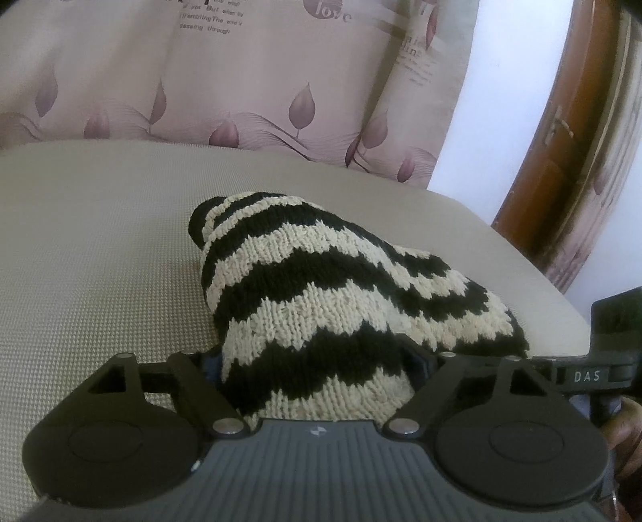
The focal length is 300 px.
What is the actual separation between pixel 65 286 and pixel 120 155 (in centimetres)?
30.5

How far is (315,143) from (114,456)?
2.072ft

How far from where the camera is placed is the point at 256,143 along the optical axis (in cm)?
55.0

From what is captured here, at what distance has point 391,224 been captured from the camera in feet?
1.427

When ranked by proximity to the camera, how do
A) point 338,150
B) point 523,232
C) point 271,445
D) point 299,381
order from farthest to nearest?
1. point 523,232
2. point 338,150
3. point 299,381
4. point 271,445

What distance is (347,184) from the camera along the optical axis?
538 mm

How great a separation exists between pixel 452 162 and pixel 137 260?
80.5cm

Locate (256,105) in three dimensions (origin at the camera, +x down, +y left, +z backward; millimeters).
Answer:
(-307, 112, -496)

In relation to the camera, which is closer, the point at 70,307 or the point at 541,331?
the point at 70,307

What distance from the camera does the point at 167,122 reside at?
0.447m

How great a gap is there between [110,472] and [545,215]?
1.530 meters

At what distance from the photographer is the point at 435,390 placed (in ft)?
0.233

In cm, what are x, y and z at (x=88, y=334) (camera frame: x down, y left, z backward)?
(4.3, 14.7, -14.8)

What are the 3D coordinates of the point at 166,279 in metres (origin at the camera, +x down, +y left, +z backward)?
(0.008, 0.116, -0.210)

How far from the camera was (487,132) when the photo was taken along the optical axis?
0.709 metres

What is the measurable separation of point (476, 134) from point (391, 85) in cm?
36.5

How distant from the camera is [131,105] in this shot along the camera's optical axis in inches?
15.92

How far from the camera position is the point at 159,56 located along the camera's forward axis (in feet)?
1.168

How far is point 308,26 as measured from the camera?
0.417 metres

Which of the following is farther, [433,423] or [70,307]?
[70,307]

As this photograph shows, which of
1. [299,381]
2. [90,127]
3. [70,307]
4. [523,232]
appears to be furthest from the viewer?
[523,232]

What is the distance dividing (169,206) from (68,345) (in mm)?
197

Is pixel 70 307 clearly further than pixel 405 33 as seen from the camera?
No
